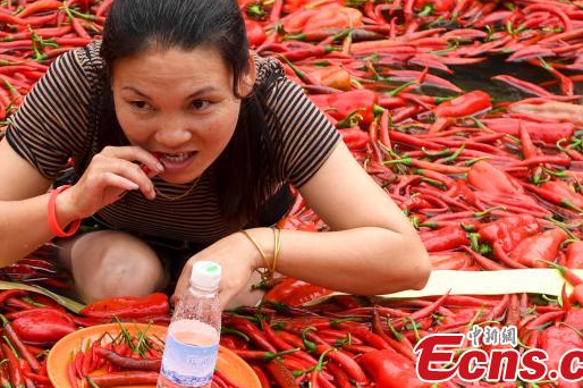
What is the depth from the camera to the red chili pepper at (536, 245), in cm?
328.9
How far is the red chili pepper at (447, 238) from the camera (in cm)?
333.6
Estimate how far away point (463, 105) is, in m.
4.031
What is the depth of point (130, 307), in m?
2.793
